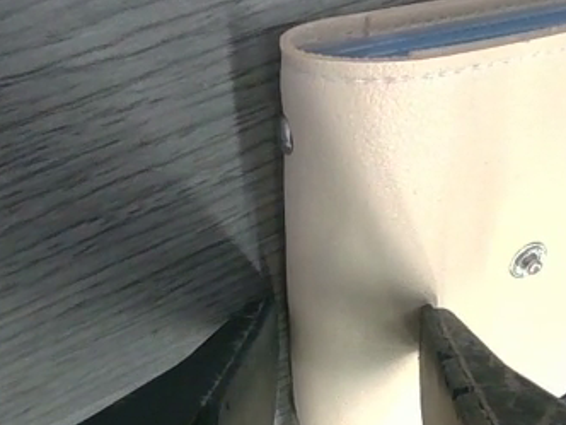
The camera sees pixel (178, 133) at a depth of 125mm.
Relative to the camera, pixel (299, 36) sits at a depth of 122mm.
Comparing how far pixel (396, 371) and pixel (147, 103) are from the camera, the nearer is pixel (147, 103).
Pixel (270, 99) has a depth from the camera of 129mm.
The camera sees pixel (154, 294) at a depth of 138mm.
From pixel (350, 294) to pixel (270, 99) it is 39mm.
